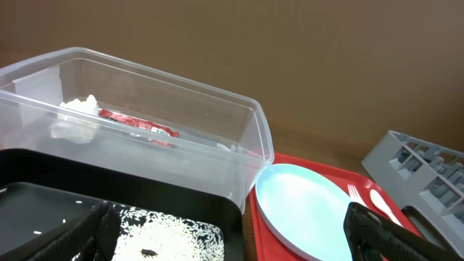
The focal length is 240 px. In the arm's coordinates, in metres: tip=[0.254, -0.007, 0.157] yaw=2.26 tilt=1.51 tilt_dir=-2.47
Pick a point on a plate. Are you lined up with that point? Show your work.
Plate: at (303, 202)
Spot straight below the gripper: below the image
Gap right in the image ≈ 0.173 m
Gap up in the image ≈ 0.206 m
Image right, in the arm's axes = (cos(yaw), sin(yaw)) = (cos(2.26), sin(2.26)) = (-0.636, 0.772)
Image up, in the arm's axes = (-sin(yaw), cos(yaw)) = (-0.772, -0.636)
Move = gap right * image right + gap up * image up = 0.173 * (-0.636, 0.772) + 0.206 * (-0.772, -0.636) = (-0.269, 0.003) m
Goal = tip + move = (0.254, -0.007) + (-0.269, 0.003) = (-0.015, -0.004) m
Length of the move = sqrt((-0.269)^2 + 0.003^2) = 0.269 m
Lined up (within 0.02 m)? 0.269 >= 0.02, so no
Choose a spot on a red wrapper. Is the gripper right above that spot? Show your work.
Red wrapper: at (123, 117)
Spot straight below the gripper: below the image
Gap right in the image ≈ -0.147 m
Gap up in the image ≈ 0.298 m
Image right, in the arm's axes = (cos(yaw), sin(yaw)) = (cos(2.26), sin(2.26)) = (-0.636, 0.772)
Image up, in the arm's axes = (-sin(yaw), cos(yaw)) = (-0.772, -0.636)
Move = gap right * image right + gap up * image up = -0.147 * (-0.636, 0.772) + 0.298 * (-0.772, -0.636) = (-0.137, -0.303) m
Goal = tip + move = (0.254, -0.007) + (-0.137, -0.303) = (0.117, -0.310) m
Length of the move = sqrt((-0.137)^2 + (-0.303)^2) = 0.333 m
Lined up (within 0.02 m)? 0.333 >= 0.02, so no
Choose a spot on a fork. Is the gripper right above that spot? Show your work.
Fork: at (353, 192)
Spot straight below the gripper: below the image
Gap right in the image ≈ 0.291 m
Gap up in the image ≈ 0.263 m
Image right, in the arm's axes = (cos(yaw), sin(yaw)) = (cos(2.26), sin(2.26)) = (-0.636, 0.772)
Image up, in the arm's axes = (-sin(yaw), cos(yaw)) = (-0.772, -0.636)
Move = gap right * image right + gap up * image up = 0.291 * (-0.636, 0.772) + 0.263 * (-0.772, -0.636) = (-0.388, 0.057) m
Goal = tip + move = (0.254, -0.007) + (-0.388, 0.057) = (-0.134, 0.050) m
Length of the move = sqrt((-0.388)^2 + 0.057^2) = 0.392 m
Lined up (within 0.02 m)? 0.392 >= 0.02, so no
